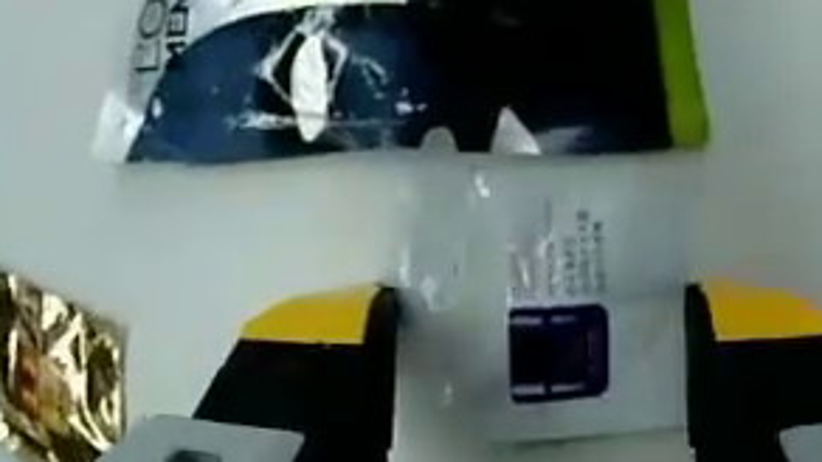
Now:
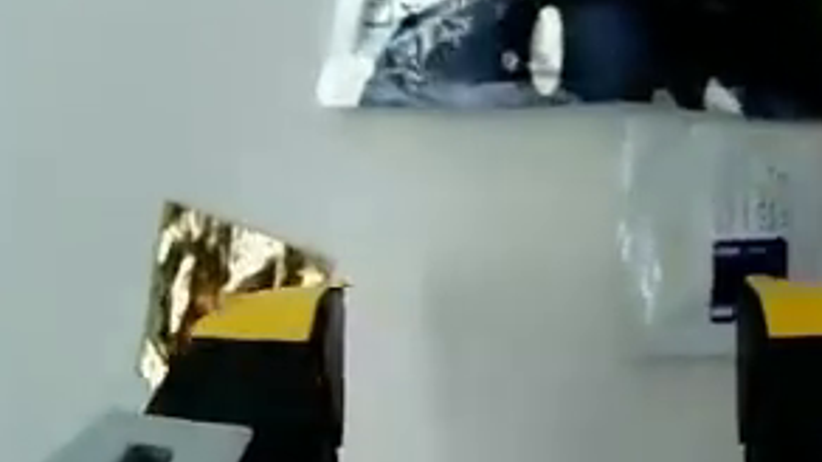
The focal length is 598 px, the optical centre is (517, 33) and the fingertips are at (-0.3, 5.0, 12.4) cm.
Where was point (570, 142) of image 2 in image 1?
[342, 194]
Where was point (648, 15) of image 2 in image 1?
[424, 38]
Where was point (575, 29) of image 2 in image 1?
[342, 60]
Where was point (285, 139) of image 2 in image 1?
[75, 199]
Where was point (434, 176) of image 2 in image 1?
[214, 236]
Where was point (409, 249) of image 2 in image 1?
[201, 318]
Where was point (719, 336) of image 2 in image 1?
[528, 418]
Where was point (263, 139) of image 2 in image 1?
[56, 200]
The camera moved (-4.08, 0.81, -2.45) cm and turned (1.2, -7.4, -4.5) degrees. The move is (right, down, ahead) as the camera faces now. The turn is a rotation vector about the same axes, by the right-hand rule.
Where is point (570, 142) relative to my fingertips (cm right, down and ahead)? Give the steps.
Same point in image 1: (342, 194)
Lens distortion: small
Corrected for the turn = (342, 194) rotated by (-1.2, 7.4, 4.5) degrees = (410, 192)
Parallax in x = 410 - 570 = -160 px
Pixels from centre = 410 - 517 = -107 px
Depth = (focal length · move right - pixels from centre · move ahead) / parallax = (598 · (-4.08) - (-107) · (-2.45)) / (-160) = (-2439.84 - 262.15) / (-160) = -2701.99 / (-160) = 16.9 cm
Right of the camera = (x - centre x) · depth / focal length = (570 - 517) · 16.9 / 598 = 1.5 cm
Down from the camera = (y - centre y) · depth / focal length = (142 - 33) · 16.9 / 598 = 3.1 cm
From the fingertips = (right, down, depth) - fingertips = (1.5, 3.1, 16.9) - (-0.3, 5.0, 12.4) = (1.8, -1.9, 4.5) cm
Is that point where the fingertips would close? no
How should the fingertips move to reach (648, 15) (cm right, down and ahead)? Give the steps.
Same point in image 1: (424, 38)
Lens distortion: small
Corrected for the turn = (424, 38) rotated by (-1.2, 7.4, 4.5) degrees = (501, 46)
Parallax in x = 501 - 648 = -147 px
Pixels from centre = 501 - 517 = -16 px
Depth = (focal length · move right - pixels from centre · move ahead) / parallax = (598 · (-4.08) - (-16) · (-2.45)) / (-147) = (-2439.84 - 39.2) / (-147) = -2479.04 / (-147) = 16.9 cm
Right of the camera = (x - centre x) · depth / focal length = (648 - 517) · 16.9 / 598 = 3.7 cm
Down from the camera = (y - centre y) · depth / focal length = (15 - 33) · 16.9 / 598 = -0.5 cm
From the fingertips = (right, down, depth) - fingertips = (3.7, -0.5, 16.9) - (-0.3, 5.0, 12.4) = (4.0, -5.5, 4.5) cm
Is that point where the fingertips would close? no
